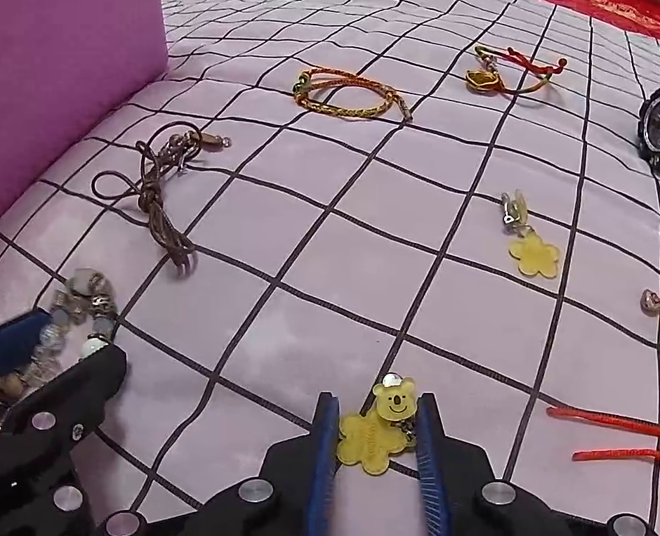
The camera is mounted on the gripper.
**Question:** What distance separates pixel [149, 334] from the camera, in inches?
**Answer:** 5.4 in

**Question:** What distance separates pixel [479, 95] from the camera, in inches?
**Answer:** 9.3 in

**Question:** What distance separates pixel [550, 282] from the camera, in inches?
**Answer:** 5.7 in

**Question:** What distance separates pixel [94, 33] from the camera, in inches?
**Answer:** 8.2 in

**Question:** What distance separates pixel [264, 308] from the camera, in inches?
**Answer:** 5.6 in

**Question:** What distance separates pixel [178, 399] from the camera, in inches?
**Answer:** 4.8 in

